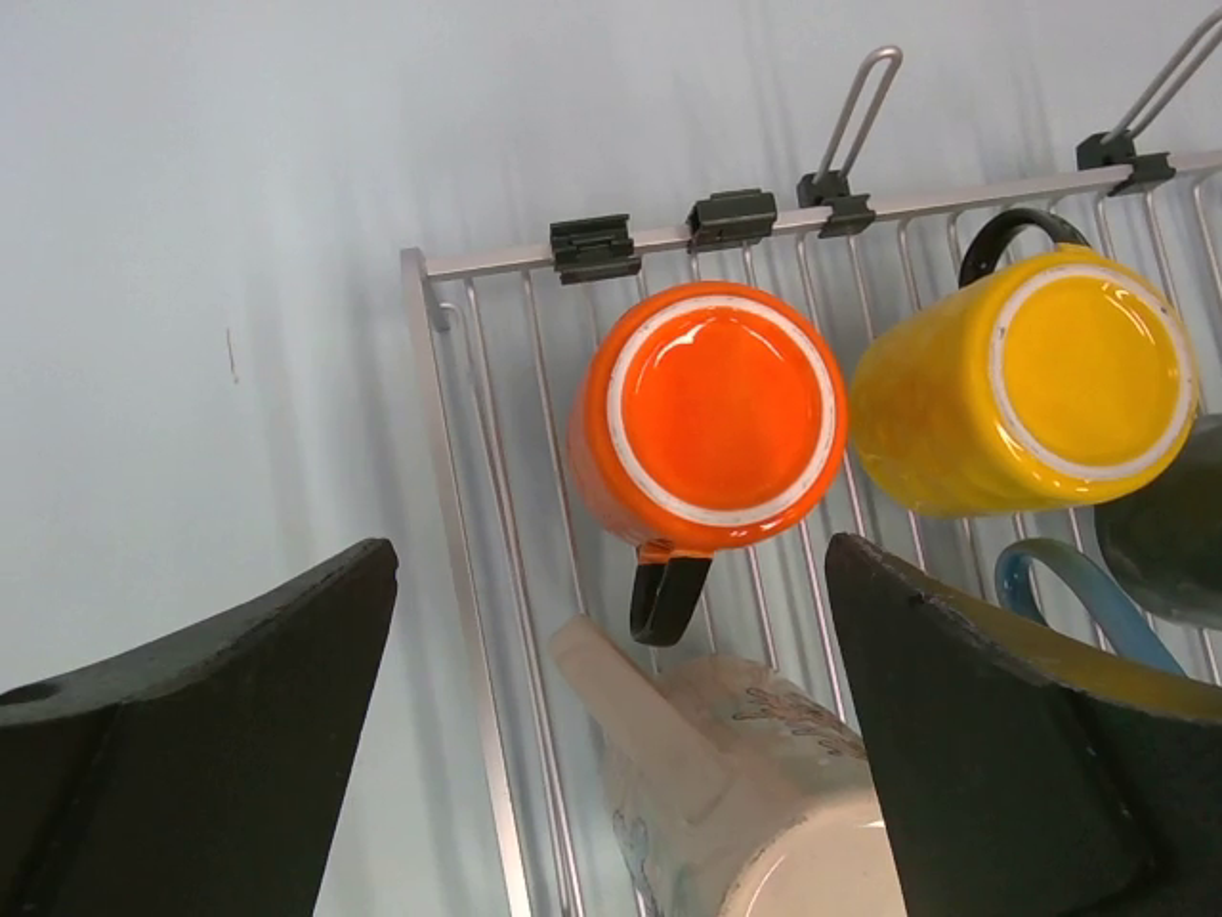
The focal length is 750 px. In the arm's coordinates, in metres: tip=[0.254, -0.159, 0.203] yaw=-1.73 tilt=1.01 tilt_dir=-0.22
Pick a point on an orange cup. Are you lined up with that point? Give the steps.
Orange cup: pixel (711, 411)
Where the gripper would land if lowered vertically: (579, 556)
Gap right in the picture ≈ 0.036 m
Gap up in the picture ≈ 0.042 m
Picture right, in the arm's axes = (cos(yaw), sin(yaw)) = (cos(-1.73), sin(-1.73)) = (-0.159, -0.987)
Picture up, in the arm's axes = (-sin(yaw), cos(yaw)) = (0.987, -0.159)
Move = gap right × picture right + gap up × picture up = 0.036 × (-0.159, -0.987) + 0.042 × (0.987, -0.159) = (0.036, -0.042) m
Goal = tip + move = (0.254, -0.159) + (0.036, -0.042) = (0.290, -0.201) m
Length of the move = √(0.036² + (-0.042)²) = 0.055 m
Lined up (within 0.02 m)? 0.055 ≥ 0.02, so no
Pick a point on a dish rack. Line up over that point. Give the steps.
Dish rack: pixel (506, 339)
Where the gripper would land if lowered vertically: (579, 556)
Gap right in the picture ≈ -0.033 m
Gap up in the picture ≈ 0.100 m
Picture right, in the arm's axes = (cos(yaw), sin(yaw)) = (cos(-1.73), sin(-1.73)) = (-0.159, -0.987)
Picture up, in the arm's axes = (-sin(yaw), cos(yaw)) = (0.987, -0.159)
Move = gap right × picture right + gap up × picture up = -0.033 × (-0.159, -0.987) + 0.100 × (0.987, -0.159) = (0.104, 0.017) m
Goal = tip + move = (0.254, -0.159) + (0.104, 0.017) = (0.358, -0.142) m
Length of the move = √(0.104² + 0.017²) = 0.105 m
Lined up already (within 0.02 m)? 0.105 ≥ 0.02, so no
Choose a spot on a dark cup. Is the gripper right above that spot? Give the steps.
Dark cup: pixel (1159, 533)
Where the gripper would land if lowered vertically: (579, 556)
Gap right in the picture ≈ 0.225 m
Gap up in the picture ≈ 0.006 m
Picture right, in the arm's axes = (cos(yaw), sin(yaw)) = (cos(-1.73), sin(-1.73)) = (-0.159, -0.987)
Picture up, in the arm's axes = (-sin(yaw), cos(yaw)) = (0.987, -0.159)
Move = gap right × picture right + gap up × picture up = 0.225 × (-0.159, -0.987) + 0.006 × (0.987, -0.159) = (-0.030, -0.223) m
Goal = tip + move = (0.254, -0.159) + (-0.030, -0.223) = (0.224, -0.382) m
Length of the move = √((-0.030)² + (-0.223)²) = 0.225 m
Lined up (within 0.02 m)? 0.225 ≥ 0.02, so no
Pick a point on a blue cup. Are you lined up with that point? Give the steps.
Blue cup: pixel (1135, 640)
Where the gripper would land if lowered vertically: (579, 556)
Gap right in the picture ≈ 0.175 m
Gap up in the picture ≈ -0.030 m
Picture right, in the arm's axes = (cos(yaw), sin(yaw)) = (cos(-1.73), sin(-1.73)) = (-0.159, -0.987)
Picture up, in the arm's axes = (-sin(yaw), cos(yaw)) = (0.987, -0.159)
Move = gap right × picture right + gap up × picture up = 0.175 × (-0.159, -0.987) + (-0.030) × (0.987, -0.159) = (-0.057, -0.168) m
Goal = tip + move = (0.254, -0.159) + (-0.057, -0.168) = (0.197, -0.327) m
Length of the move = √((-0.057)² + (-0.168)²) = 0.177 m
Lined up (within 0.02 m)? 0.177 ≥ 0.02, so no
